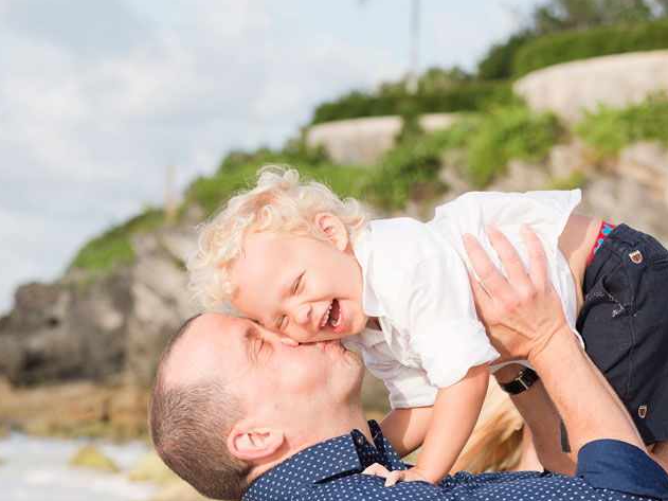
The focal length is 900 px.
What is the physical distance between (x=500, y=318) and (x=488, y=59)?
2797cm

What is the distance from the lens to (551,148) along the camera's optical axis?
17957 millimetres

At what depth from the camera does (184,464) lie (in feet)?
7.25

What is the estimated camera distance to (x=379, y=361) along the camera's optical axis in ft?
9.21

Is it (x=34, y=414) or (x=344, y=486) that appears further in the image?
(x=34, y=414)

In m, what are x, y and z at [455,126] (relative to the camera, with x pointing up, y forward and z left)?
(2.77, 20.23, -2.72)

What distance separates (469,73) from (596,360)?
2844cm

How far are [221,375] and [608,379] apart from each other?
1.21m

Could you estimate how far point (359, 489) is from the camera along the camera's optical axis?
6.42 ft

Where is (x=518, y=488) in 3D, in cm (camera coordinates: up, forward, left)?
(-51, 193, -40)

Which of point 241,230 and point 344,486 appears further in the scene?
point 241,230

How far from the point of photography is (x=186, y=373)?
85.6 inches

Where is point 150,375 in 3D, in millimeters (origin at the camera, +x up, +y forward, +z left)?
(-3203, 22747, 4698)

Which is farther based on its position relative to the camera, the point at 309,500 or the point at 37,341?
the point at 37,341

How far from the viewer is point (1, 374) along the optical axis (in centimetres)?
2617

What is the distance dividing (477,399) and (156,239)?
2249 cm

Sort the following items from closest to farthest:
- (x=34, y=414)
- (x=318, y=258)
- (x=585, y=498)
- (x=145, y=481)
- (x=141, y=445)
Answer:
(x=585, y=498) < (x=318, y=258) < (x=145, y=481) < (x=141, y=445) < (x=34, y=414)

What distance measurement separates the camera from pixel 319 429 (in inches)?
85.4

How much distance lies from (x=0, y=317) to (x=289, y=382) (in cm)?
2986

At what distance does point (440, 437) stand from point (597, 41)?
1878 cm

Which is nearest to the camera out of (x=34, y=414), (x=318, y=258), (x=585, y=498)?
(x=585, y=498)

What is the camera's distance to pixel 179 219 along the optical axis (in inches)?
972

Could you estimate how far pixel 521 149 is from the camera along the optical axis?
18.1 m
